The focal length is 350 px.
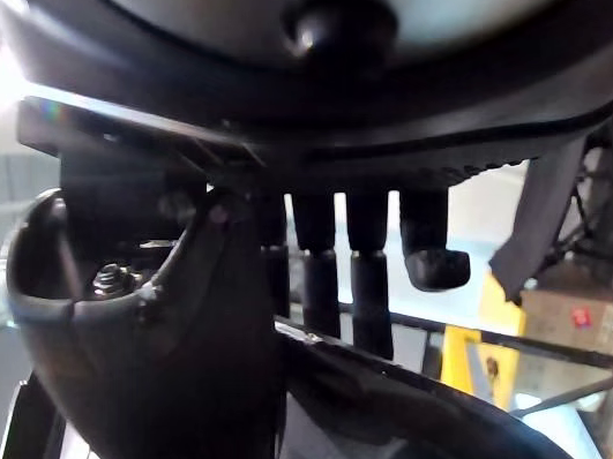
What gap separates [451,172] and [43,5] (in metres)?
0.075

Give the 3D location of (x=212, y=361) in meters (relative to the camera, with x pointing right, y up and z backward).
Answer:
(-0.017, -0.024, -0.061)

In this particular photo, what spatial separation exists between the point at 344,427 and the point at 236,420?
0.94 inches

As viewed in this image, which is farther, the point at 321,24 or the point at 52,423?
the point at 52,423

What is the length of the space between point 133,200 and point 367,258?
0.303 ft

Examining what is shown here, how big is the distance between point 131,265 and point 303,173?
37 millimetres

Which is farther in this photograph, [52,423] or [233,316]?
[52,423]

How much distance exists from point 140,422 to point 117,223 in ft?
0.118

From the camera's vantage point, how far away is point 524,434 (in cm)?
6.7

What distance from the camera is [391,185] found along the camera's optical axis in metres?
0.082

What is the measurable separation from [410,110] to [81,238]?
0.062m

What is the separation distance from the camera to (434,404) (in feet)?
0.229

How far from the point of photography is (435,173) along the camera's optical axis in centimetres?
7.7

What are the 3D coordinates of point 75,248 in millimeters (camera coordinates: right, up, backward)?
(-42, -4, -63)

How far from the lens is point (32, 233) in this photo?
0.062m

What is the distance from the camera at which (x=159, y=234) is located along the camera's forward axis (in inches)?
2.54

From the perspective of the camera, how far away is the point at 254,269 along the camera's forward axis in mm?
67

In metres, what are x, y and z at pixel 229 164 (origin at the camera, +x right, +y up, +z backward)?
(-0.015, 0.012, -0.067)

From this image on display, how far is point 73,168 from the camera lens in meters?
0.062

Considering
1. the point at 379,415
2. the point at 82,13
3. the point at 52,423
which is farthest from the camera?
the point at 52,423

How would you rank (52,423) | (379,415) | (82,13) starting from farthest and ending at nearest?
(52,423), (379,415), (82,13)

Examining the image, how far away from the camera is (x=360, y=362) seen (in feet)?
0.248

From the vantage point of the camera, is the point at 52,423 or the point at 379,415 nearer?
the point at 379,415
